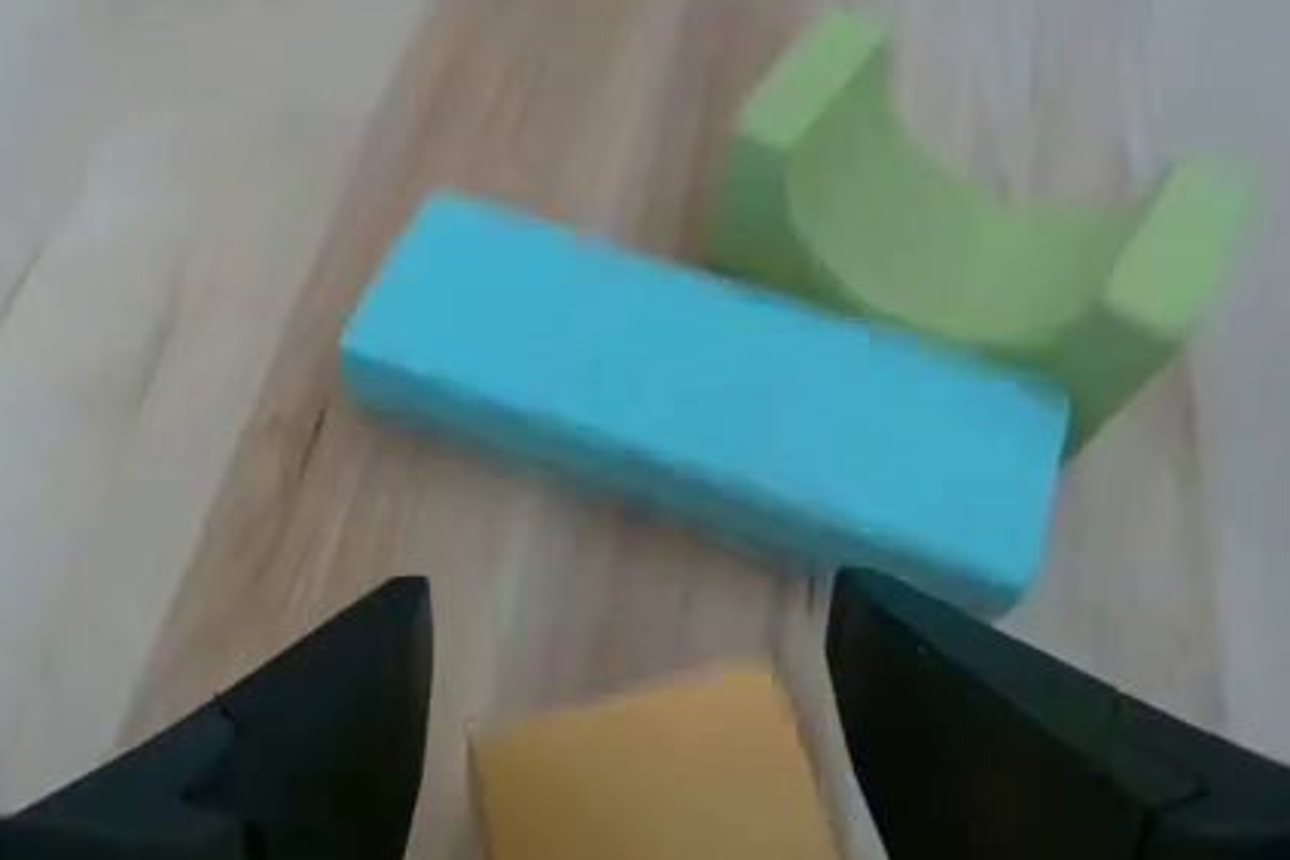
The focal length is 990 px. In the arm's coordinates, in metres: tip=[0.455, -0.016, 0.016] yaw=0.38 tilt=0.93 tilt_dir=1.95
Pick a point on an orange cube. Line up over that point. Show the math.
Orange cube: at (663, 818)
Where the gripper would land: (630, 657)
Error right in the image ≈ 0.000 m
Error up in the image ≈ -0.025 m
Image right, in the arm's axes = (cos(yaw), sin(yaw)) = (cos(0.38), sin(0.38)) = (0.929, 0.371)
Image up, in the arm's axes = (-sin(yaw), cos(yaw)) = (-0.371, 0.929)
Move = error right · image right + error up · image up = 0.000 · (0.929, 0.371) + (-0.025) · (-0.371, 0.929) = (0.009, -0.023) m
Goal = tip + move = (0.455, -0.016) + (0.009, -0.023) = (0.464, -0.039) m
Distance to move = √(0.009² + (-0.023)²) = 0.025 m
Lined up already (within 0.02 m)? 0.025 ≥ 0.02, so no
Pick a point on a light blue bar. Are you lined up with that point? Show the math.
Light blue bar: at (712, 413)
Where the gripper would land: (630, 657)
Error right in the image ≈ 0.010 m
Error up in the image ≈ 0.024 m
Image right, in the arm's axes = (cos(yaw), sin(yaw)) = (cos(0.38), sin(0.38)) = (0.929, 0.371)
Image up, in the arm's axes = (-sin(yaw), cos(yaw)) = (-0.371, 0.929)
Move = error right · image right + error up · image up = 0.010 · (0.929, 0.371) + 0.024 · (-0.371, 0.929) = (0.000, 0.026) m
Goal = tip + move = (0.455, -0.016) + (0.000, 0.026) = (0.455, 0.010) m
Distance to move = √(0.000² + 0.026²) = 0.026 m
Lined up (within 0.02 m)? 0.026 ≥ 0.02, so no
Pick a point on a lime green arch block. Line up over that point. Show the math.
Lime green arch block: at (971, 215)
Where the gripper would land: (630, 657)
Error right in the image ≈ 0.054 m
Error up in the image ≈ 0.067 m
Image right, in the arm's axes = (cos(yaw), sin(yaw)) = (cos(0.38), sin(0.38)) = (0.929, 0.371)
Image up, in the arm's axes = (-sin(yaw), cos(yaw)) = (-0.371, 0.929)
Move = error right · image right + error up · image up = 0.054 · (0.929, 0.371) + 0.067 · (-0.371, 0.929) = (0.025, 0.082) m
Goal = tip + move = (0.455, -0.016) + (0.025, 0.082) = (0.480, 0.066) m
Distance to move = √(0.025² + 0.082²) = 0.086 m
Lined up already (within 0.02 m)? 0.086 ≥ 0.02, so no
